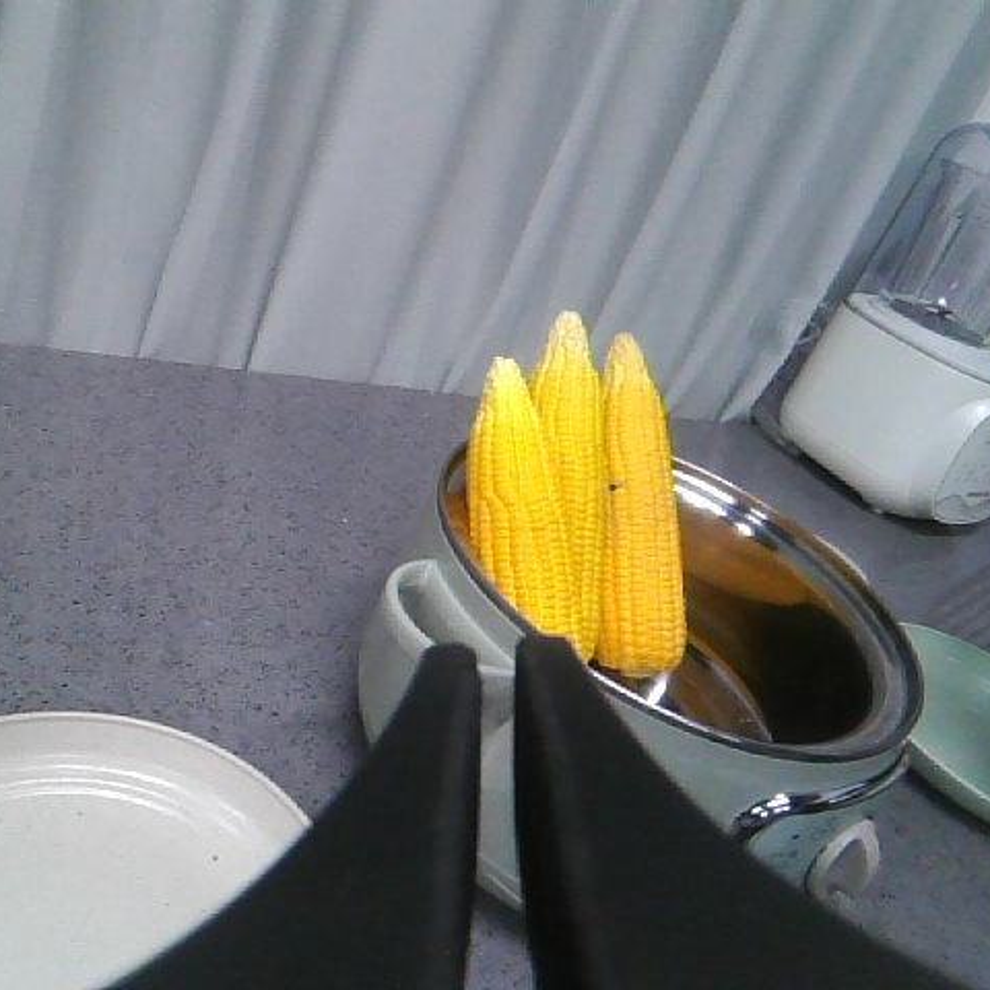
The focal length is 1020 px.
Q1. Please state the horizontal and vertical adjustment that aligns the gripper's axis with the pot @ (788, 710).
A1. 15.7 cm to the right, 24.1 cm down.

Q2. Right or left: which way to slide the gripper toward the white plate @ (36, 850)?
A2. Left.

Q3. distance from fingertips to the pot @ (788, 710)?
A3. Approx. 43.9 cm.

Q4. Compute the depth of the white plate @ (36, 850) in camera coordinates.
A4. Approx. 38.0 cm.

